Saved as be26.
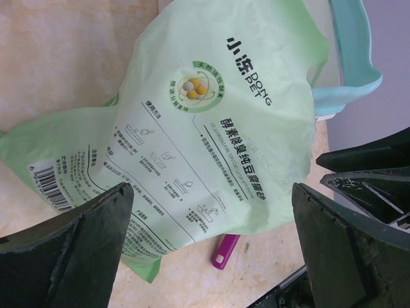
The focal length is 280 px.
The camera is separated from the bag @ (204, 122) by 25 cm.
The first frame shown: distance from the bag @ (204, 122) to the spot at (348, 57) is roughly 53 cm
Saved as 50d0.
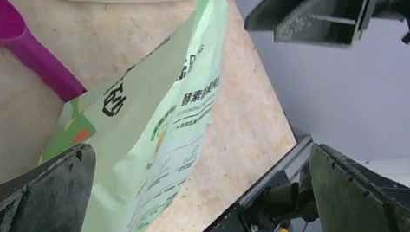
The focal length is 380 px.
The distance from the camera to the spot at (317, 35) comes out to 33 cm.
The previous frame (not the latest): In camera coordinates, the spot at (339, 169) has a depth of 29 cm.
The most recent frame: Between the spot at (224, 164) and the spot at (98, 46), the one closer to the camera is the spot at (98, 46).
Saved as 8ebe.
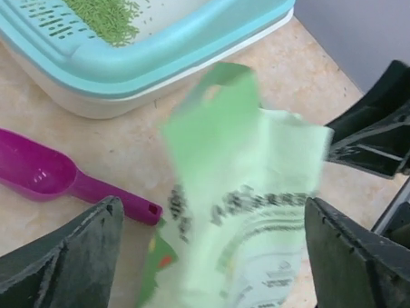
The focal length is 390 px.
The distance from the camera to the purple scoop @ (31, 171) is 43 cm.
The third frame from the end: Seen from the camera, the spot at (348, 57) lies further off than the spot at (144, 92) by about 40 cm.
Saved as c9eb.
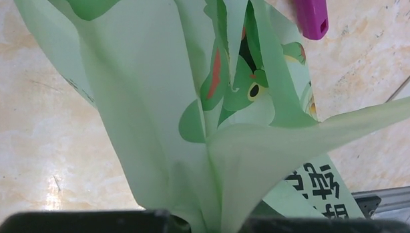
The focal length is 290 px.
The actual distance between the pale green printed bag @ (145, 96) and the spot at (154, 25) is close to 4 cm.
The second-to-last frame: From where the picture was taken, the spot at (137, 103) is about 50 cm away.
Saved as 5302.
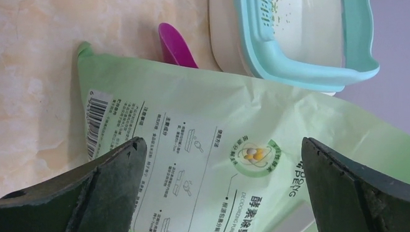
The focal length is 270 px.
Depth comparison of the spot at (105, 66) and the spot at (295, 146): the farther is the spot at (105, 66).
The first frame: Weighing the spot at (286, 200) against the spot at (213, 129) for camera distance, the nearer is the spot at (213, 129).
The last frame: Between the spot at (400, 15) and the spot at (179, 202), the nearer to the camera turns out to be the spot at (179, 202).
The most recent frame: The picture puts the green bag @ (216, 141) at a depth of 26 cm.
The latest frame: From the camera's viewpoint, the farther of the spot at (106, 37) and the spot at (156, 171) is the spot at (106, 37).
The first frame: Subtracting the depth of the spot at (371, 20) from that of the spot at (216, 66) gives -51 cm.
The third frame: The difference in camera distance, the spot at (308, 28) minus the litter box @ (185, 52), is 39 cm.
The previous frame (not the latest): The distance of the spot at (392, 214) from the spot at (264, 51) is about 70 cm.
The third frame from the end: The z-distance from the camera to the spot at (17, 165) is 42 cm.
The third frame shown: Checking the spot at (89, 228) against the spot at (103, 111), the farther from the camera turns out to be the spot at (103, 111).
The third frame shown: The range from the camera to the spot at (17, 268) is 8 cm.
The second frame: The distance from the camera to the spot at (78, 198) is 13 cm.
